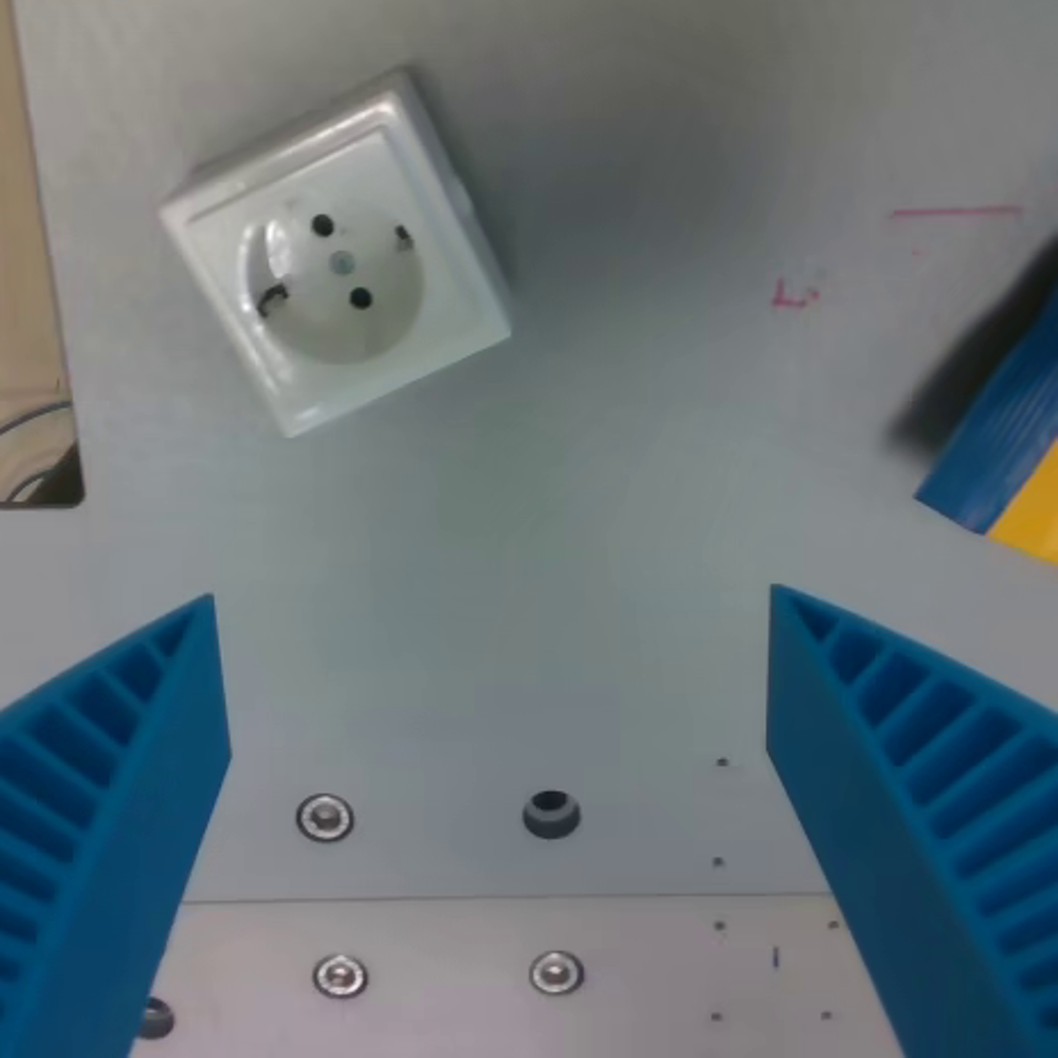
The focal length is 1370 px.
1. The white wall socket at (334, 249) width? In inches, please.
2.5 in
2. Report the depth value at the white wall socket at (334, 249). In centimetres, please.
32.5 cm
